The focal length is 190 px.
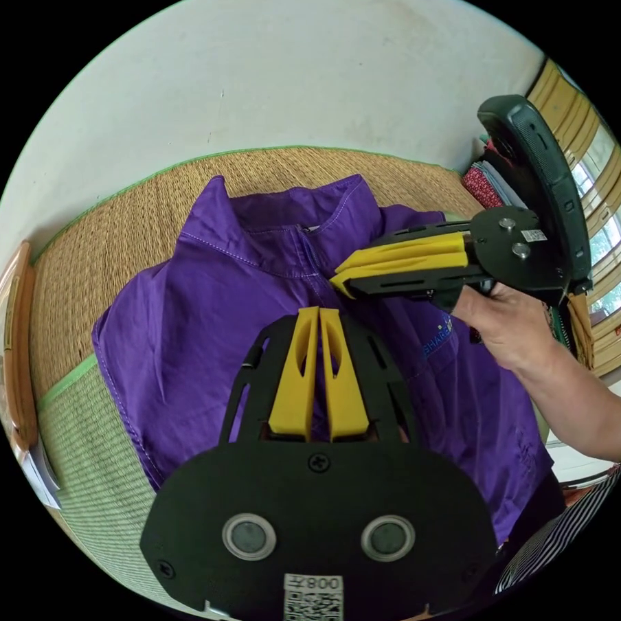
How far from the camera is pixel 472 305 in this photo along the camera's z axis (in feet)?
0.304

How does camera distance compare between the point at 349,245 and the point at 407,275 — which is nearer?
the point at 407,275

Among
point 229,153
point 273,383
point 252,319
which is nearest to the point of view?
point 273,383

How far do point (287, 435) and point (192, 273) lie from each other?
153mm

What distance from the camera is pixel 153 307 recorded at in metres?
0.135

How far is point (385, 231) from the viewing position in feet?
0.738

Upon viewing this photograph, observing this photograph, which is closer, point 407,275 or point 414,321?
point 407,275

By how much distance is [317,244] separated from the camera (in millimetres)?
199

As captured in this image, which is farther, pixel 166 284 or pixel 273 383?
pixel 166 284

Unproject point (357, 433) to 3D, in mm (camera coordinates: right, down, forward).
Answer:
(16, 44, 59)

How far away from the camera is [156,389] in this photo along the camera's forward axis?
12.5 centimetres

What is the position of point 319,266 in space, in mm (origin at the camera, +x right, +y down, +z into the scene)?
(8, -42, 186)

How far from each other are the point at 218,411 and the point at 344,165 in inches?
18.79

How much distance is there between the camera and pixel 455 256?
100 mm

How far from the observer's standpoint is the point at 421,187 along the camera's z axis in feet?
1.407

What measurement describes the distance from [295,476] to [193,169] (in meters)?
0.413

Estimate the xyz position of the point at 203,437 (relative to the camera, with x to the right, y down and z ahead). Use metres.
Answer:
(-0.087, 0.100, 0.122)

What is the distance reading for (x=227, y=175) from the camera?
0.850 feet

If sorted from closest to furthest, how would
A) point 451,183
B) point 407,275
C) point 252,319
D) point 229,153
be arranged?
point 407,275
point 252,319
point 229,153
point 451,183

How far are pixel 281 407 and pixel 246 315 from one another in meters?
0.106

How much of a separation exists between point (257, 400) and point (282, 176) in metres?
0.337

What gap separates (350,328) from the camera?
0.339 ft

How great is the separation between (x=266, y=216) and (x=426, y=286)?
20.0cm
